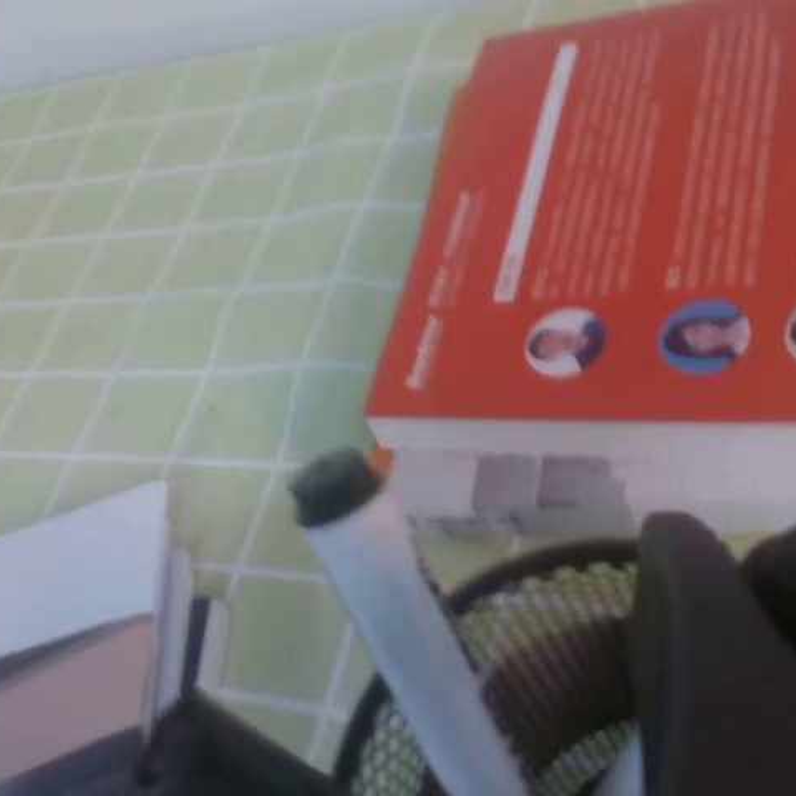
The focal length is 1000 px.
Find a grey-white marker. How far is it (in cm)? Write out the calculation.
Position in the image: (395, 629)
Opposite edges: (372, 652), (445, 613)
Span in the image = √((445 - 372)² + (652 - 613)²) = 83 px
Real span ≈ 1.3 cm
Distance from the camera = focal length · real span / span in the image = 1000 · 1.3 / 83 = 15.7 cm
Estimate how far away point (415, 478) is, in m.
0.31
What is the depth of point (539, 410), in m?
0.28
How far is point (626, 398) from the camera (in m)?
0.28
